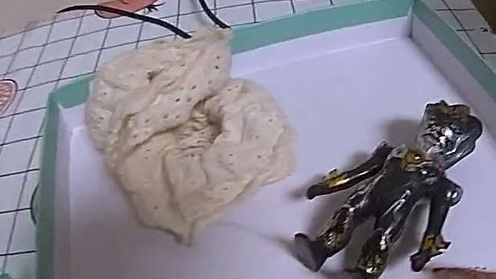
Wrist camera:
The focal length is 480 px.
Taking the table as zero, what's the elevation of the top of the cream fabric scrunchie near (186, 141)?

5.7 cm

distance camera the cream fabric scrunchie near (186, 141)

20.9 cm

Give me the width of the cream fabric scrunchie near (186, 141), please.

7.8 cm

